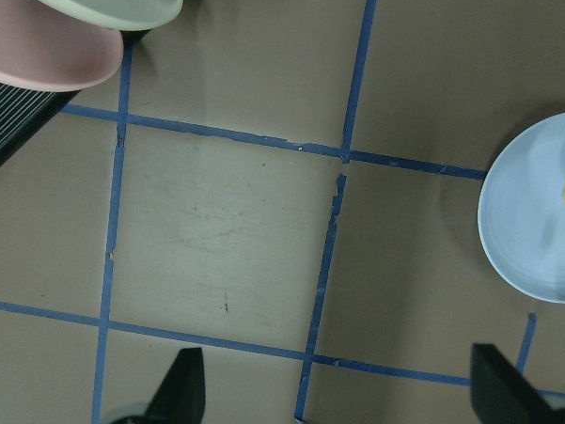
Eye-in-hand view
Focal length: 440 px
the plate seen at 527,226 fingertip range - 0.390 m
